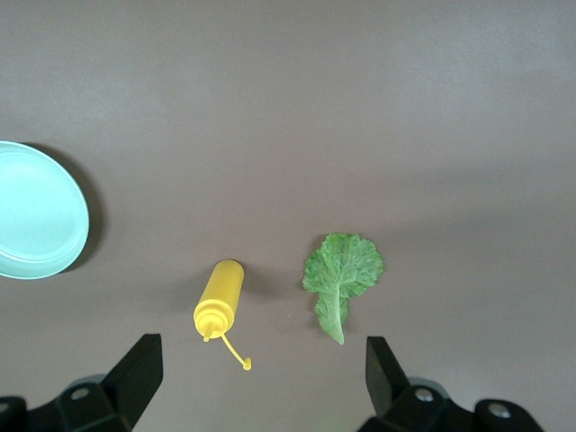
Forward gap along the tool axis between gripper tips and the green lettuce leaf @ (346, 265)? Use mm. Digits only.
355
Is the robot's tool lined up with the green lettuce leaf @ (346, 265), allowing 50 millimeters of error?
No
